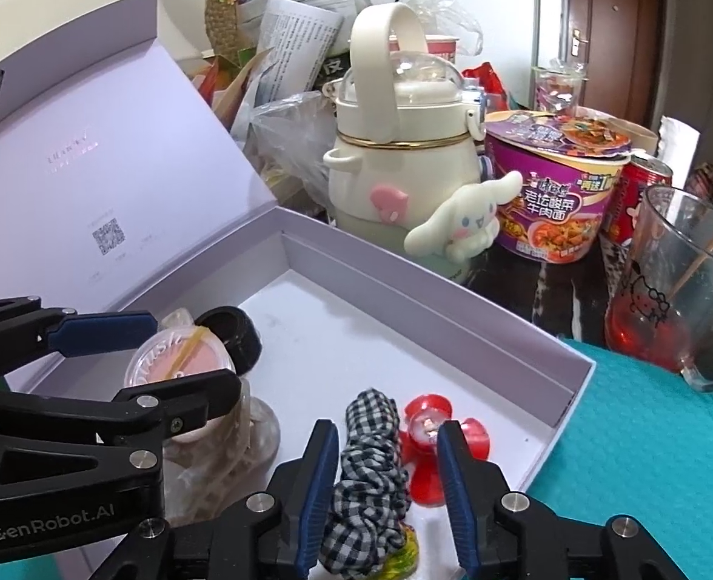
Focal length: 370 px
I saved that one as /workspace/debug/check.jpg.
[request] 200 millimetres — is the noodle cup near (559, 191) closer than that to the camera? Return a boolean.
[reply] false
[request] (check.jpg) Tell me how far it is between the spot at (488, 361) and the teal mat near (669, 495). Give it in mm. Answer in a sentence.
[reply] Measured point to point, the spot at (488, 361) and the teal mat near (669, 495) are 126 millimetres apart.
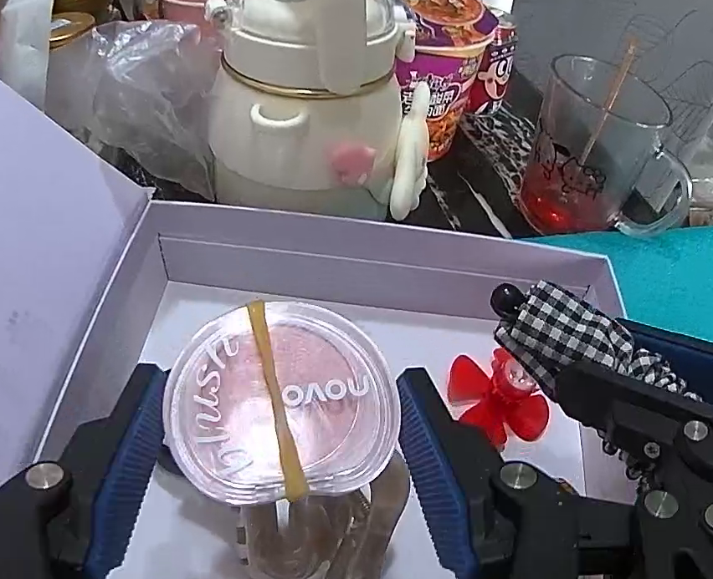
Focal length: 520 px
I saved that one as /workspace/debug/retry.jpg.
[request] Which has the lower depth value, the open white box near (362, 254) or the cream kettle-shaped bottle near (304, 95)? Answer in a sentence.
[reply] The open white box near (362, 254) and the cream kettle-shaped bottle near (304, 95) differ in depth, and the closer of them is the cream kettle-shaped bottle.
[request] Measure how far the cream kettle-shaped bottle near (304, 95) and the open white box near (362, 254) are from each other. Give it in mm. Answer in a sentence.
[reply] The distance of the cream kettle-shaped bottle near (304, 95) from the open white box near (362, 254) is about 75 millimetres.
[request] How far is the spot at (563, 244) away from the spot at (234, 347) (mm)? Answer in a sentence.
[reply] The 3D distance between the spot at (563, 244) and the spot at (234, 347) comes to 247 millimetres.
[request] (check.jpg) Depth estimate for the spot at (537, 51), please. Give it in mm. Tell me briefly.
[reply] The camera depth at the spot at (537, 51) is 594 millimetres.
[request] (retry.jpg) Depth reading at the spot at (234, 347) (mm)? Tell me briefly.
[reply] The depth of the spot at (234, 347) is 116 millimetres.
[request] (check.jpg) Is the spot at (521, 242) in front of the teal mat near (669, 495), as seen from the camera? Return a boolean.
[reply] false
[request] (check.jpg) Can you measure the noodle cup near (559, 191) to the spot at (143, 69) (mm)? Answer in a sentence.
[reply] From the noodle cup near (559, 191) to the spot at (143, 69) it is 345 millimetres.
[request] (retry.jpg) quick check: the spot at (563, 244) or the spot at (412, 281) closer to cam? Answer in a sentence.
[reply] Between the spot at (563, 244) and the spot at (412, 281), the one more in the foreground is the spot at (412, 281).
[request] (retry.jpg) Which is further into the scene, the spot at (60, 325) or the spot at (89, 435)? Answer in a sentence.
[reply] Between the spot at (60, 325) and the spot at (89, 435), the object deeper in the scene is the spot at (60, 325).
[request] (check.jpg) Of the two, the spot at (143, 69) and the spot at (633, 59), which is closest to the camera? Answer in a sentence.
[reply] Checking the spot at (143, 69) against the spot at (633, 59), the one with less depth is the spot at (143, 69).
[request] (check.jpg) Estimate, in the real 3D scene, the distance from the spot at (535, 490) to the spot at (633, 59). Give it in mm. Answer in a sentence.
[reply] The spot at (633, 59) lies at a distance from the spot at (535, 490) of about 3775 millimetres.
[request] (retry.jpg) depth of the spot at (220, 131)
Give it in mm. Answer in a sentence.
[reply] The distance between the lens and the spot at (220, 131) is 218 millimetres.
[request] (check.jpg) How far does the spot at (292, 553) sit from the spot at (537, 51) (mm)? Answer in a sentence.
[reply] Measured point to point, the spot at (537, 51) and the spot at (292, 553) are 859 millimetres apart.
